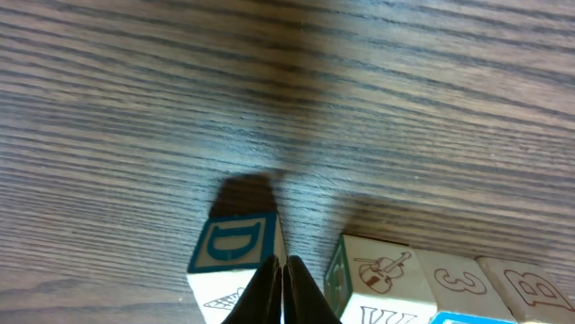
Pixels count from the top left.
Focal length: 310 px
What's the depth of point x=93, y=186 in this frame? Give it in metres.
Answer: 0.119 metres
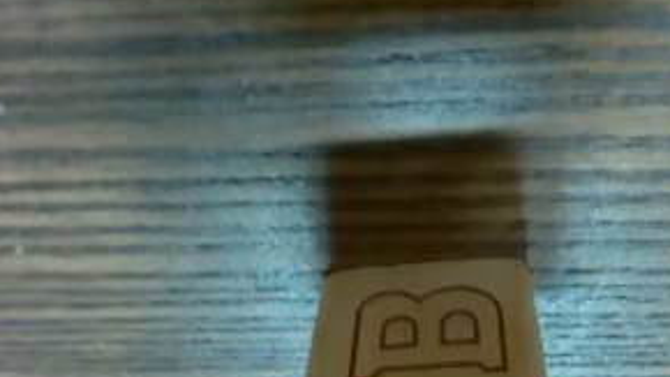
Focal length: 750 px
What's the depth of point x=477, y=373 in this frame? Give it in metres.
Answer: 0.087 metres
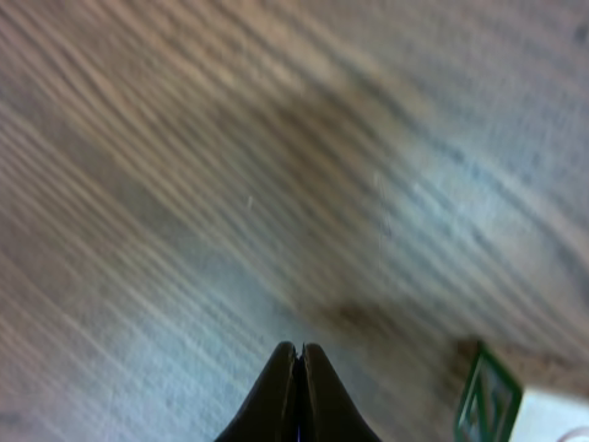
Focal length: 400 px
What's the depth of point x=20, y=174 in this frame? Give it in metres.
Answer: 0.131 metres
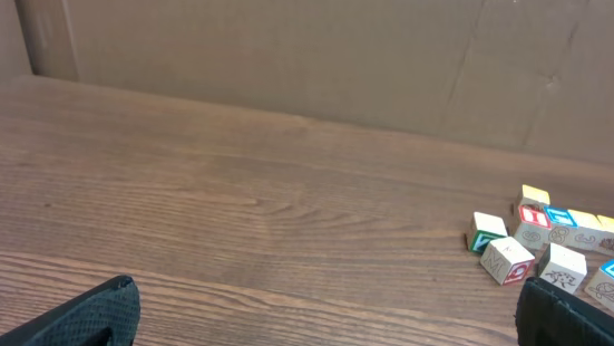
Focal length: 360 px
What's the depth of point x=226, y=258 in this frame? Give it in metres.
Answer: 0.329 metres
